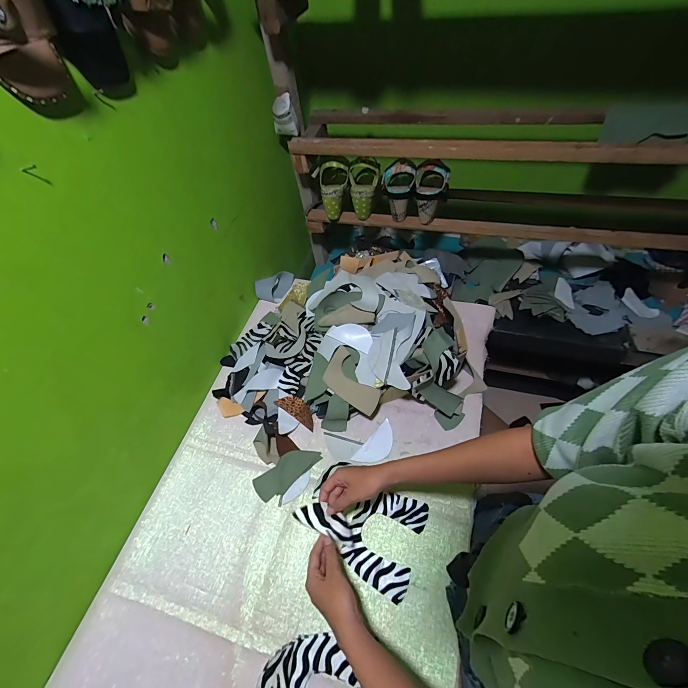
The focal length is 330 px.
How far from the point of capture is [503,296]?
1012 mm

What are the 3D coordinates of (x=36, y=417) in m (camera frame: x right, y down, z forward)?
(-0.404, 0.096, 0.431)

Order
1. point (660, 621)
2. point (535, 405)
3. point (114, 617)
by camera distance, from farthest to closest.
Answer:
point (535, 405) → point (114, 617) → point (660, 621)

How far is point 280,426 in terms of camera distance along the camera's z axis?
2.305 feet

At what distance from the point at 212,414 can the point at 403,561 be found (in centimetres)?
48.4

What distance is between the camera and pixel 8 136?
355 mm

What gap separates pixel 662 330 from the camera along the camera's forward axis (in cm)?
90.0

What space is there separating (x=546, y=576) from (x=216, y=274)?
735 millimetres

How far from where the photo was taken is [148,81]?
0.501 m

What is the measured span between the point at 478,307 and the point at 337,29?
0.864 m

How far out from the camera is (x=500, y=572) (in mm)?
308

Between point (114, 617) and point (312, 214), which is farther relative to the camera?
point (312, 214)

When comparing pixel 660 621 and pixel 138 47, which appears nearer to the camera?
pixel 660 621

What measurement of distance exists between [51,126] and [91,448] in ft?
1.456

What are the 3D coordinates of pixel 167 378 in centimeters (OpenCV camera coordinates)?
(-34.8, 6.8, 64.8)

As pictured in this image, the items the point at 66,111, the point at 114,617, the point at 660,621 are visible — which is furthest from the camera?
the point at 114,617

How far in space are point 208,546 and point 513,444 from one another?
553mm

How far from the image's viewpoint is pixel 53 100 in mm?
380

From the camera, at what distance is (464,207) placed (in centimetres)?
104.5

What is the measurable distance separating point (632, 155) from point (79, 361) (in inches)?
41.01

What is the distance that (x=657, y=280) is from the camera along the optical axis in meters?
1.026

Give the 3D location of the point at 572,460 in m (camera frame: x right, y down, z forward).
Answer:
(0.238, 0.121, 0.342)

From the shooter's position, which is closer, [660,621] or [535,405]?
[660,621]
